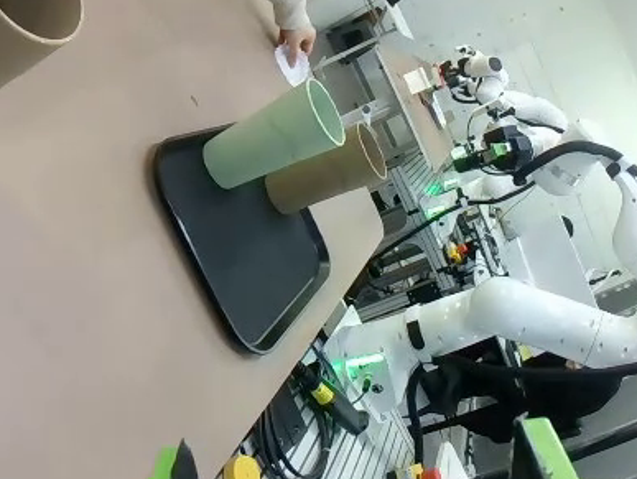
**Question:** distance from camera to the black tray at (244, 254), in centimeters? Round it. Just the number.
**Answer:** 72

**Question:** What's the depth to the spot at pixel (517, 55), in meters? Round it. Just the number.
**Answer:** 4.94

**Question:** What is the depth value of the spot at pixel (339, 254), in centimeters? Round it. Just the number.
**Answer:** 100

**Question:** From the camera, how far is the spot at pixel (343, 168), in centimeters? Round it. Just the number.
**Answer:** 78

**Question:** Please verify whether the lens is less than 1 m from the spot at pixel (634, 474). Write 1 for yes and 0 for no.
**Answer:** 0

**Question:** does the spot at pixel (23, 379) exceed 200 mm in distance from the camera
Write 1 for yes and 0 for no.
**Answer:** 1

